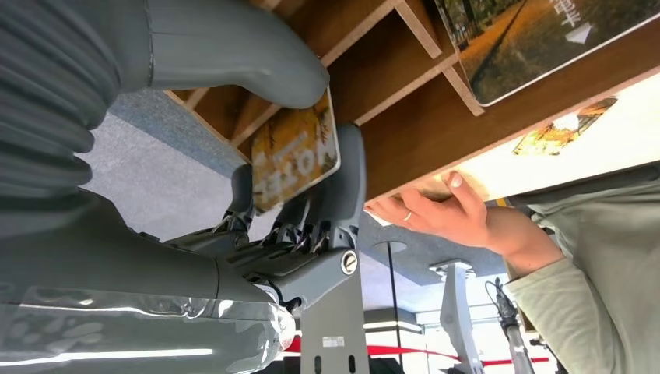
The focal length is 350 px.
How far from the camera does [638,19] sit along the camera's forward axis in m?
0.076

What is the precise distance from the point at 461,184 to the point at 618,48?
0.310 metres

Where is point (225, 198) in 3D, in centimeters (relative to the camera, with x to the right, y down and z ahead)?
(-52.3, 6.0, 174.4)

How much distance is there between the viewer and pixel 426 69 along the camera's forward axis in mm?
108

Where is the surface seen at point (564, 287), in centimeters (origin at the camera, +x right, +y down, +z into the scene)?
(35.6, 15.3, 52.2)

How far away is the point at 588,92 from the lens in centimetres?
9.7

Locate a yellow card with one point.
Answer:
(300,156)

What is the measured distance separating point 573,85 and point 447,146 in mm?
47

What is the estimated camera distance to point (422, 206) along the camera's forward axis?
41.0cm

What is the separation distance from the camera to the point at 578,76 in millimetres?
100

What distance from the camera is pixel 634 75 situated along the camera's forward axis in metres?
0.089

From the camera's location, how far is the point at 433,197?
44.0cm

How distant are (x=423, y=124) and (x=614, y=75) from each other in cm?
6.9

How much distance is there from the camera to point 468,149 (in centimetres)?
12.9

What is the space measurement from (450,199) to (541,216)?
1.523ft
